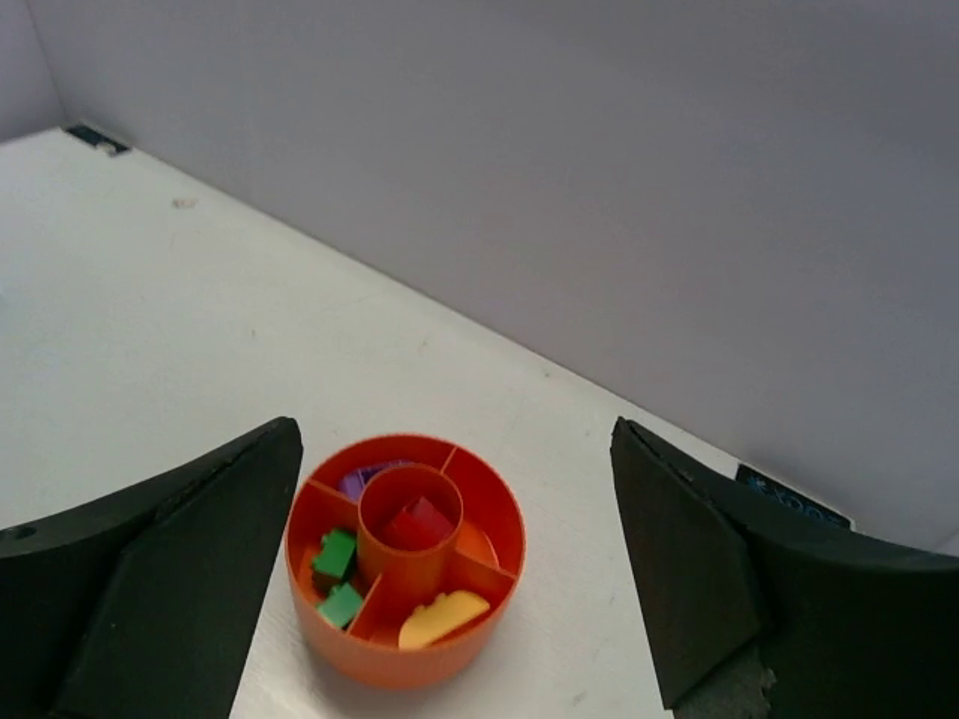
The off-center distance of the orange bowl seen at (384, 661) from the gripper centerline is 47 millimeters to the left.
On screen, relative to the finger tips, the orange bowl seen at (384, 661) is lower.
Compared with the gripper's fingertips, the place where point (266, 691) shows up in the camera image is lower.
